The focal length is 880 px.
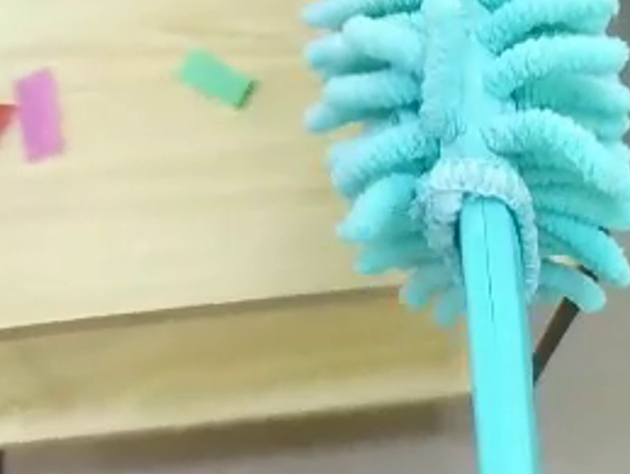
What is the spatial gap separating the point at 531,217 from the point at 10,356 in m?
0.47

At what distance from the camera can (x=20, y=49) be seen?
0.42 m

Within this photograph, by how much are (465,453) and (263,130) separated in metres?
0.37

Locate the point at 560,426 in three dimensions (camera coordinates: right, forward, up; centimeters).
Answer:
(19.3, 66.7, -14.9)

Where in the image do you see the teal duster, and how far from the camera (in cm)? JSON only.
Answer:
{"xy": [460, 15], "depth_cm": 14.5}

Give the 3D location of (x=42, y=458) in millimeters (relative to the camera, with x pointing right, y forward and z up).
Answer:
(-223, 676, -171)

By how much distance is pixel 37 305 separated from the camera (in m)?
0.36

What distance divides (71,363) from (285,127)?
0.24 meters

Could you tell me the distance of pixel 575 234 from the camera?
153 millimetres

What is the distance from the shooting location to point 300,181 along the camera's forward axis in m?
0.38

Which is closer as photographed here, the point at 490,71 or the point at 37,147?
the point at 490,71

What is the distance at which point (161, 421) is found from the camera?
1.704 feet

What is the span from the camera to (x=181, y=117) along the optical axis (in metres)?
0.40

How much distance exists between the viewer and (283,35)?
415 millimetres

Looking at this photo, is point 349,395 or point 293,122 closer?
point 293,122

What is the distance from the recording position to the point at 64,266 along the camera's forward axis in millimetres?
366

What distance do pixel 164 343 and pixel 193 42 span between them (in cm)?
20.5

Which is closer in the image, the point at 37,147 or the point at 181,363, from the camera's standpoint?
the point at 37,147
